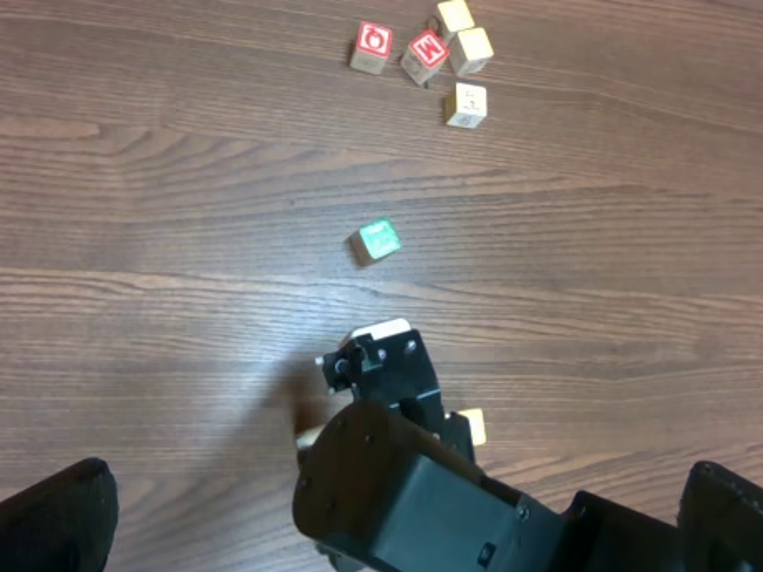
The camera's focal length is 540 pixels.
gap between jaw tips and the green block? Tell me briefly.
It measures 37.5 centimetres.

